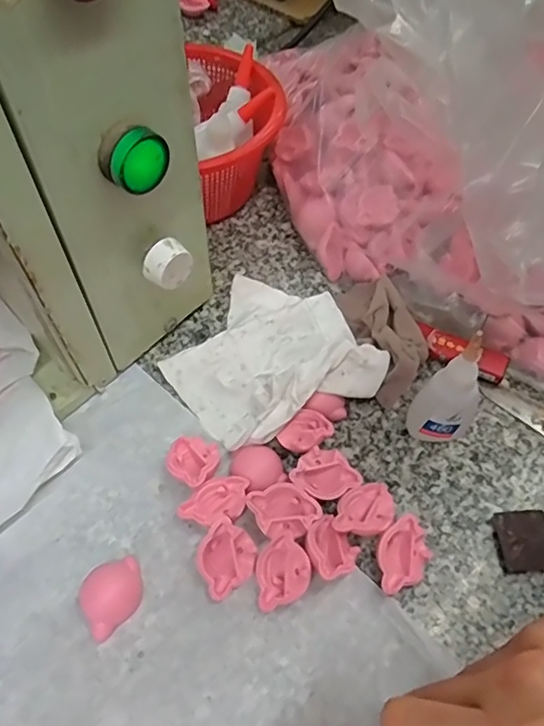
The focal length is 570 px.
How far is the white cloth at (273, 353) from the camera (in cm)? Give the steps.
Opposite edges: (206, 432), (335, 302)
Actual span ≈ 11.2 cm
Apparent span = √((335 - 206)² + (432 - 302)²) = 183 px
Depth = focal length · actual span / apparent span = 570 · 11.2 / 183 = 34.9 cm
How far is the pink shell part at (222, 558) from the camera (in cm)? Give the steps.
Opposite edges: (200, 575), (249, 535)
Actual span ≈ 3.1 cm
Apparent span = √((249 - 200)² + (575 - 535)²) = 63 px
Depth = focal length · actual span / apparent span = 570 · 3.1 / 63 = 28.0 cm
